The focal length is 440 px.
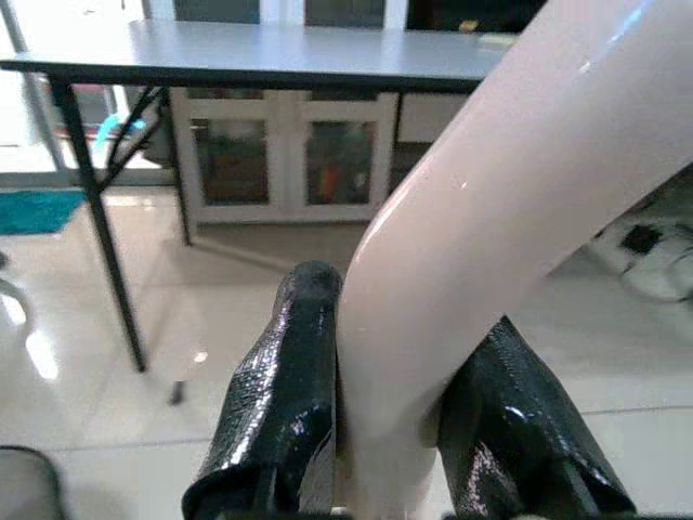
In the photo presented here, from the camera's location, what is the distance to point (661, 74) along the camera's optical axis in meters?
0.064

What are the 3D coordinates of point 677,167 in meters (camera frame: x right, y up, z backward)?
(0.059, 0.015, -0.077)

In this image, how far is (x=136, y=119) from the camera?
2.704ft

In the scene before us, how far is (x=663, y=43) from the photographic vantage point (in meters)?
0.062

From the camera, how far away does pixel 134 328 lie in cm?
92.6

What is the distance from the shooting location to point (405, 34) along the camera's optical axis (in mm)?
1051

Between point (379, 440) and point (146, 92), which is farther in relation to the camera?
point (146, 92)

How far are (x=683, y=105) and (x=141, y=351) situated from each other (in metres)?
1.048

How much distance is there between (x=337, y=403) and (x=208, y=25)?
3.758 feet

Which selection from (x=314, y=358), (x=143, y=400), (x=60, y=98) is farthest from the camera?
(x=143, y=400)

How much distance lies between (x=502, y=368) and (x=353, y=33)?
3.562 ft

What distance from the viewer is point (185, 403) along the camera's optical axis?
0.924 m

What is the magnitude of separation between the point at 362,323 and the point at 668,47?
0.191ft

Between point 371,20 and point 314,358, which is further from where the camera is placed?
point 371,20

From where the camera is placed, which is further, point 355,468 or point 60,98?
point 60,98

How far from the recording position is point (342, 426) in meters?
0.067

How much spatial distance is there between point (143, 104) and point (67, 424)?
0.649 meters

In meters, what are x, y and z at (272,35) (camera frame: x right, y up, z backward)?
(-0.155, 0.473, -0.945)

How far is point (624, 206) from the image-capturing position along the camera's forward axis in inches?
3.20

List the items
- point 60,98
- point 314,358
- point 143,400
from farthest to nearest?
point 143,400
point 60,98
point 314,358

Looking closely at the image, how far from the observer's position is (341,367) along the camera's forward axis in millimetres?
66

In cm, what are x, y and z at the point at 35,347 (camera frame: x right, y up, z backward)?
(-72.6, -21.7, -103.4)

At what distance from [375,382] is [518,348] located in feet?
0.075
